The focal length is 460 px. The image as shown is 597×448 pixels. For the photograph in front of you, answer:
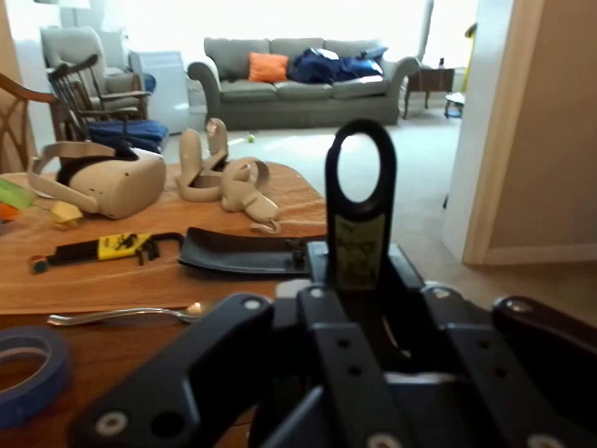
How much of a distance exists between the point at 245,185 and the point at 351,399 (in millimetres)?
686

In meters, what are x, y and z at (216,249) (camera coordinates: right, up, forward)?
(-0.109, -0.034, 0.599)

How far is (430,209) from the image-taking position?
9.270ft

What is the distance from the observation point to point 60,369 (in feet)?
1.304

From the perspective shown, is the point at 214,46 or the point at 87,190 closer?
the point at 87,190

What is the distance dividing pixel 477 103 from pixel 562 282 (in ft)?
2.840

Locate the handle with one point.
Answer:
(361,168)

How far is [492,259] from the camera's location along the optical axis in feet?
7.220

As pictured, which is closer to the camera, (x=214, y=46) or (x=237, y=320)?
(x=237, y=320)

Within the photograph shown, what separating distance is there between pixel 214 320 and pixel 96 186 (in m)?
0.660

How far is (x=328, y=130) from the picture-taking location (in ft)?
14.995

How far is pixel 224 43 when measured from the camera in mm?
4550

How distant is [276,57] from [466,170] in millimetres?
3008

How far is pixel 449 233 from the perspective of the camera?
7.688 ft

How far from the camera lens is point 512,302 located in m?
0.125

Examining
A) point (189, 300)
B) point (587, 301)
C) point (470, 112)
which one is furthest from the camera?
point (470, 112)

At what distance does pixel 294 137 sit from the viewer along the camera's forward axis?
4384mm

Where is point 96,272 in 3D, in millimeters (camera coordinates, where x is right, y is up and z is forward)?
(-262, -63, 573)
